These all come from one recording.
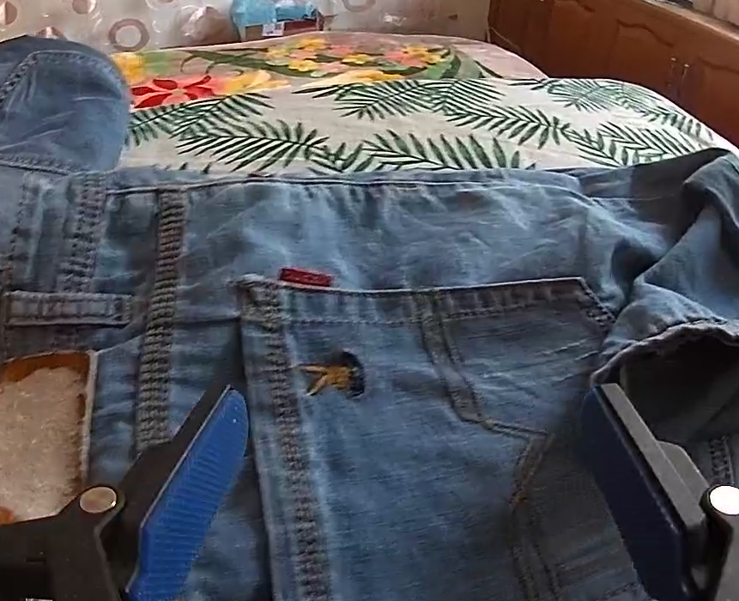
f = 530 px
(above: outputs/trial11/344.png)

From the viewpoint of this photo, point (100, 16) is one hundred sixty-one centimetres away.
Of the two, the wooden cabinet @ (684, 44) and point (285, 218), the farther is the wooden cabinet @ (684, 44).
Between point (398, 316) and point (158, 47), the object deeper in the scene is point (158, 47).
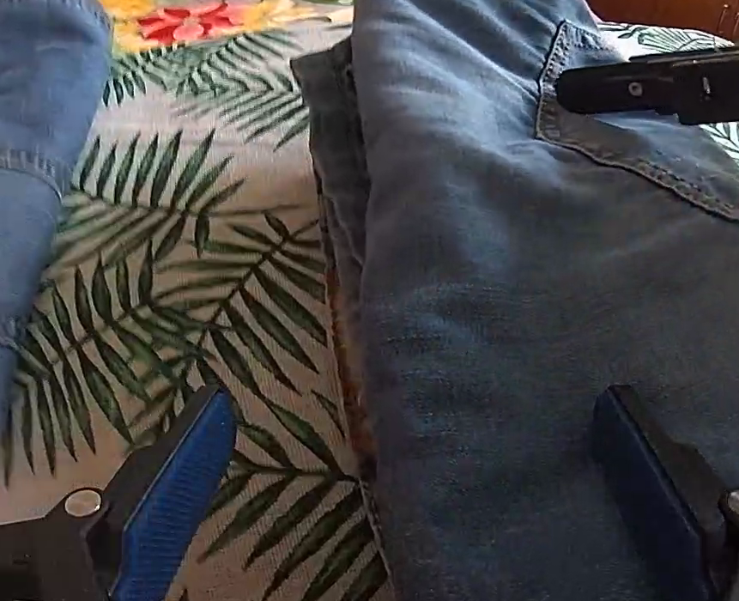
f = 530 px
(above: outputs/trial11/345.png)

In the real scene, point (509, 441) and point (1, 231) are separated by eighteen centimetres, point to point.
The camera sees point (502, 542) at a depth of nine centimetres.
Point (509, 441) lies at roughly ten centimetres from the camera.
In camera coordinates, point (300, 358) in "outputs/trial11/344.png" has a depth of eighteen centimetres.
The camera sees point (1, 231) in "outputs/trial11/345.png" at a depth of sixteen centimetres.
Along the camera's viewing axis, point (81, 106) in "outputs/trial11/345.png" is twenty-two centimetres out.
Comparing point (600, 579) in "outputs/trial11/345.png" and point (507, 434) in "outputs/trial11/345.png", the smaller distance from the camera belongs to point (600, 579) in "outputs/trial11/345.png".
